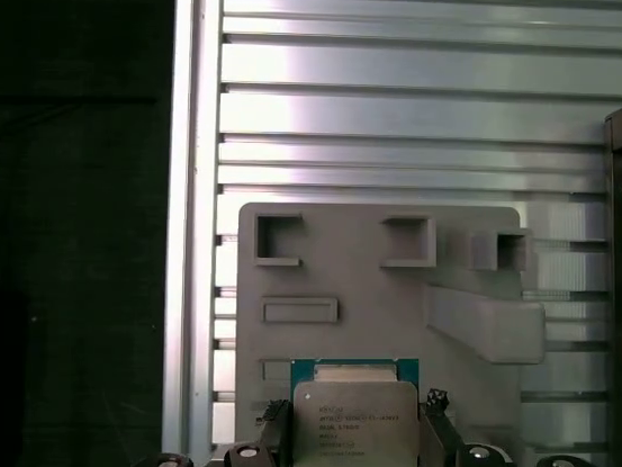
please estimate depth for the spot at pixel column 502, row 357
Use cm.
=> 19.8
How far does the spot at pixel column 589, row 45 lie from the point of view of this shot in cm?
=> 35.5
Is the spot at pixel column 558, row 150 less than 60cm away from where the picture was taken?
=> Yes.
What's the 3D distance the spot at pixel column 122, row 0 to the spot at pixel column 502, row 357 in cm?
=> 135.3
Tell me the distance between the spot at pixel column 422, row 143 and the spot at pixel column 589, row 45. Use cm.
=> 16.2
